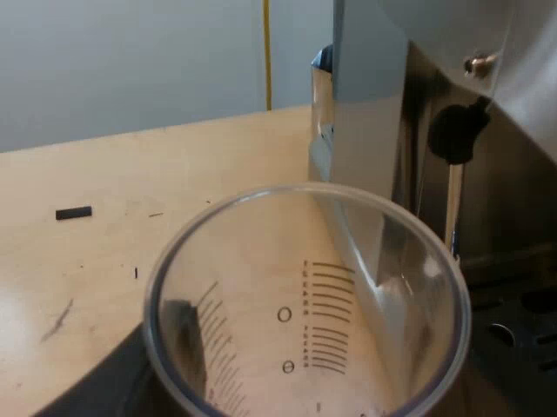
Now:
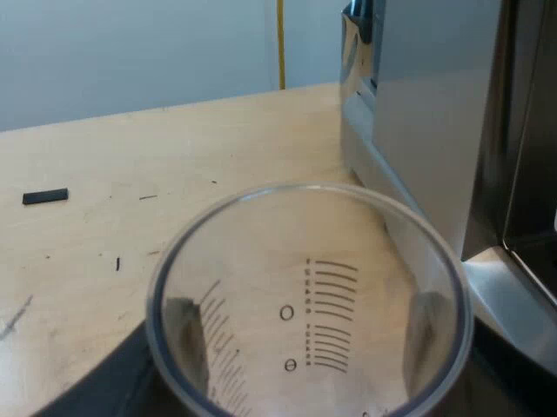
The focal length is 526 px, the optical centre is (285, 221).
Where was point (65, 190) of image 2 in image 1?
[89, 207]
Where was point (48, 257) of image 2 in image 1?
[81, 266]
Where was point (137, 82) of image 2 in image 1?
[136, 74]
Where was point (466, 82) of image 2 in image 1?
[379, 173]
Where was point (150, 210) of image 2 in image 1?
[158, 226]
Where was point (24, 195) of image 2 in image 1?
[57, 212]
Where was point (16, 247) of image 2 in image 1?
[56, 257]
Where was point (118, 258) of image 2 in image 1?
[136, 268]
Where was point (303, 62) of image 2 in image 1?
[289, 56]
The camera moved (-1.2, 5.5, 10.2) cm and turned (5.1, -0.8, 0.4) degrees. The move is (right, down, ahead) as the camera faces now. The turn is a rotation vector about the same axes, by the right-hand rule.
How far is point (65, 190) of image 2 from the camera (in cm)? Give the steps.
Match in image 1: (89, 207)
Lens distortion: small
Corrected for the turn = (89, 207) rotated by (-5.1, 0.8, -0.4) degrees = (97, 255)
Shift in y = 255 - 190 = 65 px
Pixels from centre = 255 - 221 = 34 px
Depth = (focal length · move down - pixels from centre · move ahead) / shift = (526 · 5.5 - 34 · 10.2) / 65 = (2893 - 346.8) / 65 = 2546.2 / 65 = 39.2 cm
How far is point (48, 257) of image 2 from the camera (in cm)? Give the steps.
Match in image 1: (81, 266)
Lens distortion: small
Corrected for the turn = (81, 266) rotated by (-5.1, 0.8, -0.4) degrees = (88, 315)
Shift in y = 315 - 257 = 58 px
Pixels from centre = 315 - 221 = 94 px
Depth = (focal length · move down - pixels from centre · move ahead) / shift = (526 · 5.5 - 94 · 10.2) / 58 = (2893 - 958.8) / 58 = 1934.2 / 58 = 33.3 cm
